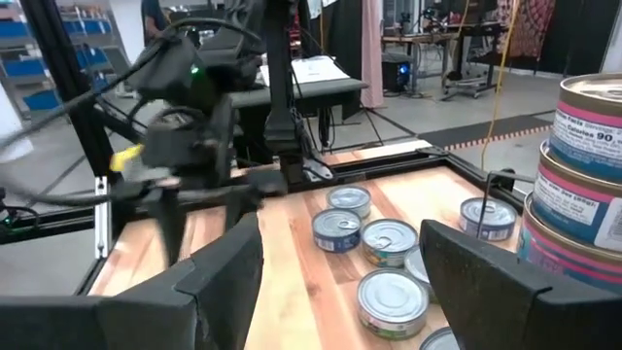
Prompt: the round blue-labelled tin located at (335, 224) how wide
Measure in cm.
Response: 7.7

Prompt: What's the camera's distance to the round blue-labelled tin located at (335, 224)? Measure in cm.
Response: 53.5

Prompt: Compute the depth of the gold-lidded tin located at (586, 134) in camera coordinates. Measure in cm.
Response: 16.9

